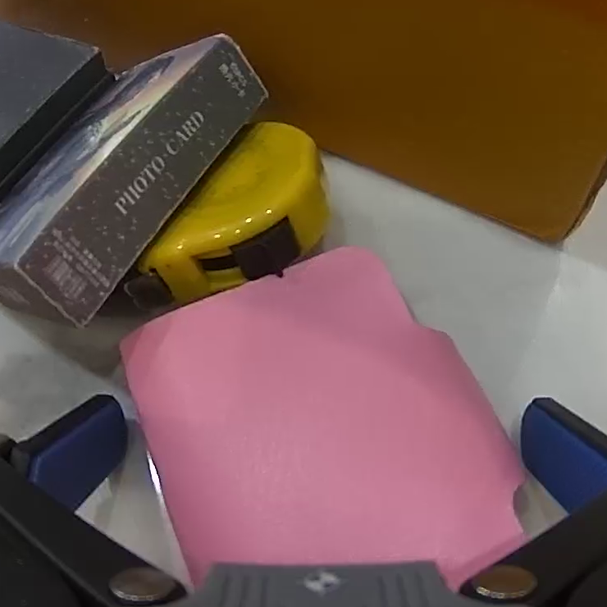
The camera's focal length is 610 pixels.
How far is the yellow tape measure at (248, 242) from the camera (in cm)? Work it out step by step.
True size ≈ 2.9 cm
Opposite edges: (192, 194), (281, 271)
Size in the image = √((281 - 192)² + (271 - 194)²) = 118 px
Distance from the camera = focal length × true size / size in the image = 610 × 2.9 / 118 = 15.0 cm
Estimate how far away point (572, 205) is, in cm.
16.1
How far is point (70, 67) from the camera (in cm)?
15.7
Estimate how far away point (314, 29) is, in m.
0.153
